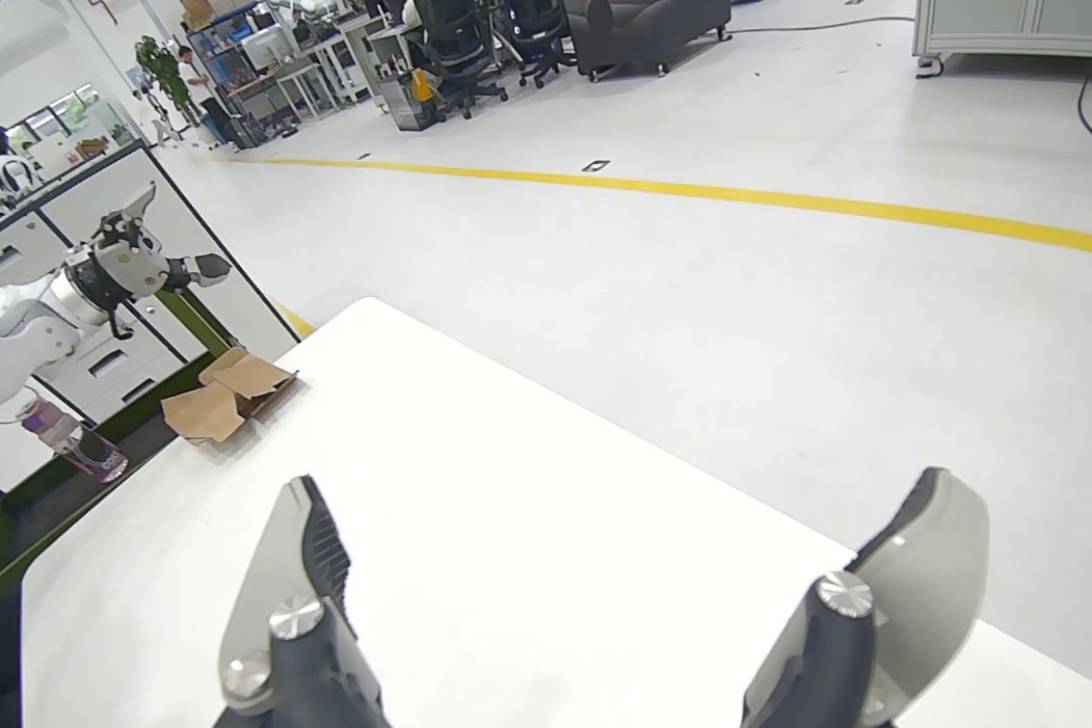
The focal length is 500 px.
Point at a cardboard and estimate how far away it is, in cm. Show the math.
Pixel: (240, 384)
Endpoints: (178, 432), (267, 363)
Size in the image = sqrt((267 - 178)^2 + (432 - 363)^2) = 113 px
True size: about 13.0 cm
Distance = focal length * true size / size in the image = 500 * 13.0 / 113 = 57.5 cm
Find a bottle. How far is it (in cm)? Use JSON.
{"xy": [64, 433], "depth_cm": 79.1}
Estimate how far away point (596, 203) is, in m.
2.152
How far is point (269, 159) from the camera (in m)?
3.261
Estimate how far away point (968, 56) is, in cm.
236.0
